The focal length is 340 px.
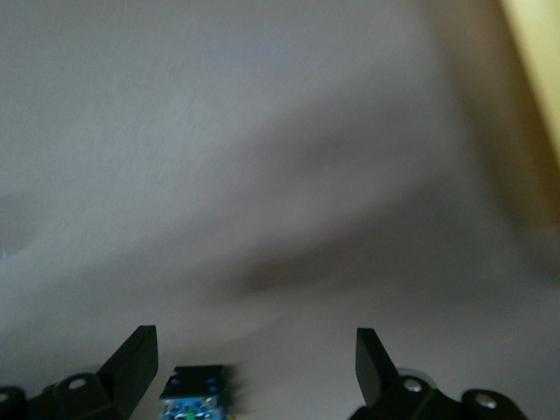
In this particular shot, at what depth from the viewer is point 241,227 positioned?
0.20 m

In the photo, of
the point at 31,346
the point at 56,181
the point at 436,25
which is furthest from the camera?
the point at 31,346

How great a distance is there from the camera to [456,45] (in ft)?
0.56

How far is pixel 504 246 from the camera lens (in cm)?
19.5

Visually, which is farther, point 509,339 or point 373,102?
point 509,339

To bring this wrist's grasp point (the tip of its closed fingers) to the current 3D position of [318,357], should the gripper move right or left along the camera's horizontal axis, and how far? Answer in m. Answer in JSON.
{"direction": "right", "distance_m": 0.034}

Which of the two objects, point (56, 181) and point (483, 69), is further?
point (56, 181)

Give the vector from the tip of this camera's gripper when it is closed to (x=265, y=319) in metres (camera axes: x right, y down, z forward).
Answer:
(0.000, 0.008, 0.047)

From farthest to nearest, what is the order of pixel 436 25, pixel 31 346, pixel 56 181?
pixel 31 346, pixel 56 181, pixel 436 25

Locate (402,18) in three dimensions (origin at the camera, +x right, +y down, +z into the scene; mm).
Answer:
(61, -97, 170)

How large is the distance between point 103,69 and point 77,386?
155mm

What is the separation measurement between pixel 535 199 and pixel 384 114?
9.7cm

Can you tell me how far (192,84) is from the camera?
7.12 inches

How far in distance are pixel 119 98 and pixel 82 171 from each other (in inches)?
1.87

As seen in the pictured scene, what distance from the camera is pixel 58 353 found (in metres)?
0.22

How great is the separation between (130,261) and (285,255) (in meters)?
0.09

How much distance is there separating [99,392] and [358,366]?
97mm

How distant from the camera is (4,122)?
18.9cm

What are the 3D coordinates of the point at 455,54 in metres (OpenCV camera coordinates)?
(0.089, -0.080, 0.172)

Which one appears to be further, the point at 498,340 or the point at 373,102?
the point at 498,340

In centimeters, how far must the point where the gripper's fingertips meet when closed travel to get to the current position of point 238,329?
5.4

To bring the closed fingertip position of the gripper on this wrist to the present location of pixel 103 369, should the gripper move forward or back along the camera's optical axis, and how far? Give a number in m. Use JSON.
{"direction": "back", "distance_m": 0.050}

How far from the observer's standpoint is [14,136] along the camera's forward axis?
7.49 inches

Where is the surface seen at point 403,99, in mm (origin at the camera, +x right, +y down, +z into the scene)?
(65, -60, 179)

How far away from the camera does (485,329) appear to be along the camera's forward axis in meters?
0.21

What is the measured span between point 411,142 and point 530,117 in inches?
2.44

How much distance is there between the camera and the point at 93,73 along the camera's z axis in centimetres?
18.1
